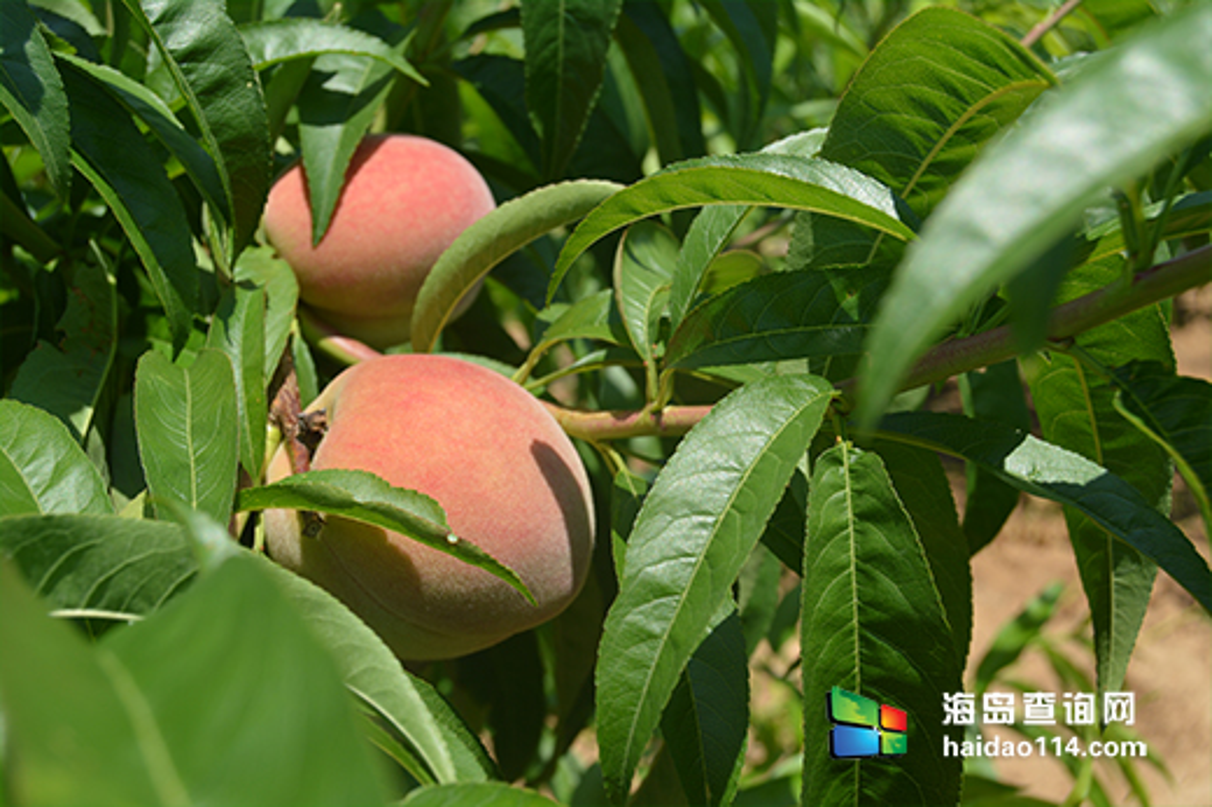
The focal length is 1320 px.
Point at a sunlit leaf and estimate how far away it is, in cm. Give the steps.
Position in the image: (376, 511)
Endpoints: (241, 490), (532, 595)
Span in pixels = sqrt((532 - 241)^2 + (595 - 490)^2) = 309 px
Real span: about 6.4 cm
Depth = focal length * real span / span in pixels = 1320 * 6.4 / 309 = 27.3 cm
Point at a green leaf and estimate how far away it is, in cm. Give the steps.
Position in the image: (1115, 448)
Endpoints: (1096, 267), (1119, 686)
Span in pixels = sqrt((1119 - 1096)^2 + (686 - 267)^2) = 420 px
Real span: about 10.1 cm
Depth = focal length * real span / span in pixels = 1320 * 10.1 / 420 = 31.7 cm
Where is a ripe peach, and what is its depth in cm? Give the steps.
Position in the image: (474, 490)
Endpoints: (355, 367), (525, 628)
Span in pixels = sqrt((525 - 355)^2 + (628 - 367)^2) = 311 px
Real span: about 7.3 cm
Depth = focal length * real span / span in pixels = 1320 * 7.3 / 311 = 31.0 cm
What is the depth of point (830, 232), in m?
0.314
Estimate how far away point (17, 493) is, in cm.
26.1
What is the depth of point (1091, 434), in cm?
31.7
